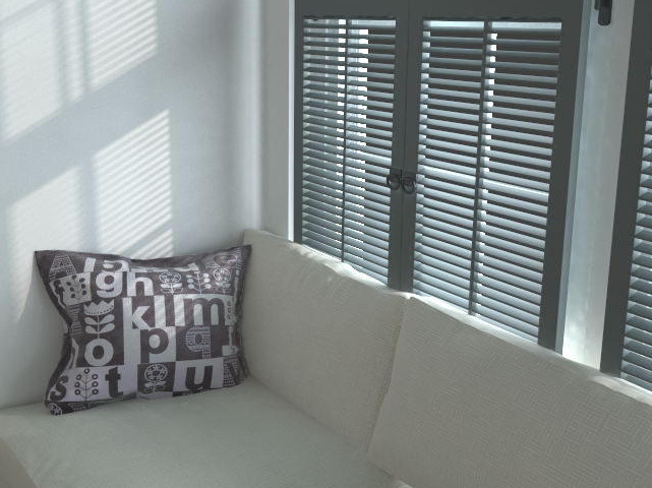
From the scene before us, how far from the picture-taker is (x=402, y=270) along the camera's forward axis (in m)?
1.92

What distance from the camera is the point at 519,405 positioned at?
4.98ft

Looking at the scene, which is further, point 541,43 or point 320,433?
point 320,433

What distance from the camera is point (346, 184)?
6.75 ft

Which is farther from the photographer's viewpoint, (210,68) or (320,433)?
(210,68)

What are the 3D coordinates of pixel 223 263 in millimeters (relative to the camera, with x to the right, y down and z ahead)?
(-256, 49, 2233)

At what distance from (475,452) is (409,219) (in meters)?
0.52

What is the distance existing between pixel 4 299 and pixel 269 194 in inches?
28.8

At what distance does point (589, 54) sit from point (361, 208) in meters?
0.67

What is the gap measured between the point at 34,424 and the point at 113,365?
0.22 m

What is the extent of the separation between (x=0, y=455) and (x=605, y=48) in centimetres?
149

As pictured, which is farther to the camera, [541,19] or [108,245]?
[108,245]

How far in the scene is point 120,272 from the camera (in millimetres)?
2106

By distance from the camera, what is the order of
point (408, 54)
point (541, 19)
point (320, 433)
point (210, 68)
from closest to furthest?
point (541, 19)
point (408, 54)
point (320, 433)
point (210, 68)

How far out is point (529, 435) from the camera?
4.86 feet

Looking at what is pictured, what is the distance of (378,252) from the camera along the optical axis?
199 centimetres

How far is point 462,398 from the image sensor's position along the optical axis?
161cm

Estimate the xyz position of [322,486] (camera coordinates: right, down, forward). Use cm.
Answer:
(-1, 47, 176)

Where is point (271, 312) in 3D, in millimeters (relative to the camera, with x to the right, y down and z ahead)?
(-132, 165, 2162)

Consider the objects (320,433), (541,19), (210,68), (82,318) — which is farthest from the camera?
(210,68)

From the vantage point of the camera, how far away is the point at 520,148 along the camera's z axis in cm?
160

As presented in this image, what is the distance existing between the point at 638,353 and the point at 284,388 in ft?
2.95

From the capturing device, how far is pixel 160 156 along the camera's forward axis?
7.25 feet
